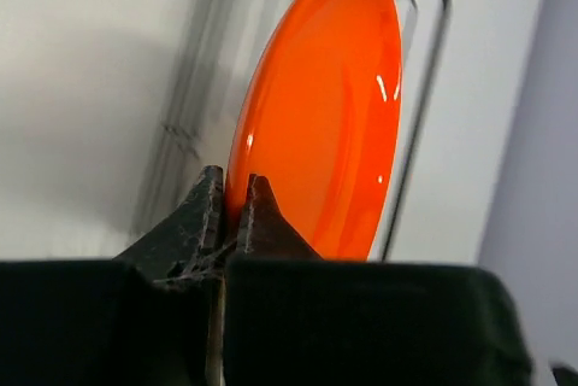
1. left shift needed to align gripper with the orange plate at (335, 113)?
No.
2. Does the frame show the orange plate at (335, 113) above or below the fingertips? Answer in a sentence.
In the frame, the orange plate at (335, 113) is above the fingertips.
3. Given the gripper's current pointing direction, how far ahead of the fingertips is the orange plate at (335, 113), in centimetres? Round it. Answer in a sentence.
In the pointing direction, the distance still to close between the jaws and the orange plate at (335, 113) is 6 cm.
